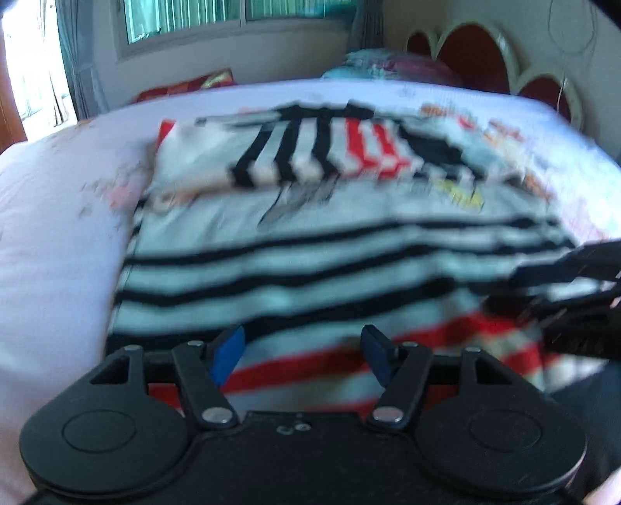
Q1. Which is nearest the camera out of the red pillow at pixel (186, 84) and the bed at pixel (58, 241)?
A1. The bed.

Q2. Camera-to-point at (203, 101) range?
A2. 18.2 inches.

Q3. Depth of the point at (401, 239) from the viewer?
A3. 7.8 inches.

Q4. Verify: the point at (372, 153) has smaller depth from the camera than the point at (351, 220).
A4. No.

